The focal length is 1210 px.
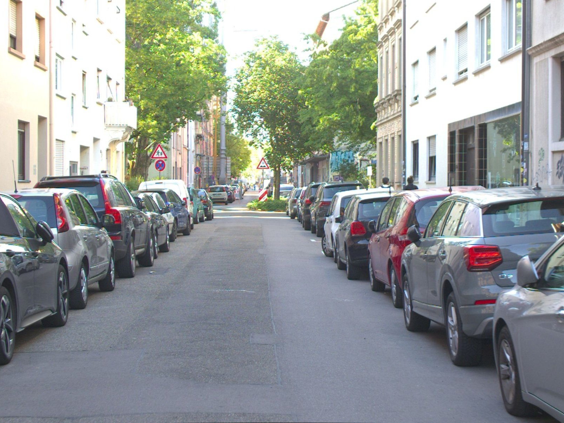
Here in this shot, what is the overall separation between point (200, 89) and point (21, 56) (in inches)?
1308

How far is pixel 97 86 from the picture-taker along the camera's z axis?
46.0m

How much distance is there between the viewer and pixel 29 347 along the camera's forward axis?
11414mm

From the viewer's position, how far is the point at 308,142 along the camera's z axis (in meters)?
73.4

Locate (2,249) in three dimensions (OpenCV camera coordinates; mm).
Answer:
(-2453, 331, 10579)

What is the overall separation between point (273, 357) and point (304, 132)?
62057mm

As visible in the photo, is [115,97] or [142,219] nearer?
[142,219]

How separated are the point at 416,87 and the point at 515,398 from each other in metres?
36.6

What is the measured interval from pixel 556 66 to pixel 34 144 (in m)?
16.7

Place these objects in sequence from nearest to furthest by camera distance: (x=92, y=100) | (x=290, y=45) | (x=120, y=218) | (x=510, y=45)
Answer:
(x=120, y=218) → (x=510, y=45) → (x=92, y=100) → (x=290, y=45)

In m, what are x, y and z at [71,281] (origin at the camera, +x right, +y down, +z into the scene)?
(-2.31, 0.76, 13.25)

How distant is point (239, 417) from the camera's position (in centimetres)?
792

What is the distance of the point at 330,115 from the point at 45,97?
27162 mm

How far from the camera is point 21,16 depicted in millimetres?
31370

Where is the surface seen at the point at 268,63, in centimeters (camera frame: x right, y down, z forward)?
(-85, -906, 7459)

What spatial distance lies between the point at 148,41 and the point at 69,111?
31.5 m

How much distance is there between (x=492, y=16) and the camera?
30.2m

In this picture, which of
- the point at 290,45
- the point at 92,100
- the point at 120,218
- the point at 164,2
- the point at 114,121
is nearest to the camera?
the point at 120,218

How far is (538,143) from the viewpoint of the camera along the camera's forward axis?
23.9 metres

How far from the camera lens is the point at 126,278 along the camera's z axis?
1967 cm

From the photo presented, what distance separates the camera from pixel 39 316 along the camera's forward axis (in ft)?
38.4

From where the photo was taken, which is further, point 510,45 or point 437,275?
point 510,45

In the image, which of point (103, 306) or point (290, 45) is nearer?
point (103, 306)
